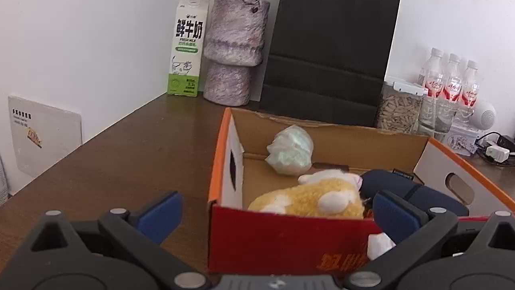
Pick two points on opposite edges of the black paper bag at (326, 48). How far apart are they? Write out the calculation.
Actual size ≈ 24.9 cm
Edges: (272, 37), (387, 61)
Size in the image = sqrt((387 - 272)^2 + (61 - 37)^2) = 117 px
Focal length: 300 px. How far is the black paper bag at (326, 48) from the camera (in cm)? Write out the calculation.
Depth = focal length * actual size / size in the image = 300 * 24.9 / 117 = 63.8 cm
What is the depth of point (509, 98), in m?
0.717
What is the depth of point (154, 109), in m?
0.551
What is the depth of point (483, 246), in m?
0.065
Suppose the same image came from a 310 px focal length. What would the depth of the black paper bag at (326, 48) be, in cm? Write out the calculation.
Depth = focal length * actual size / size in the image = 310 * 24.9 / 117 = 66.0 cm
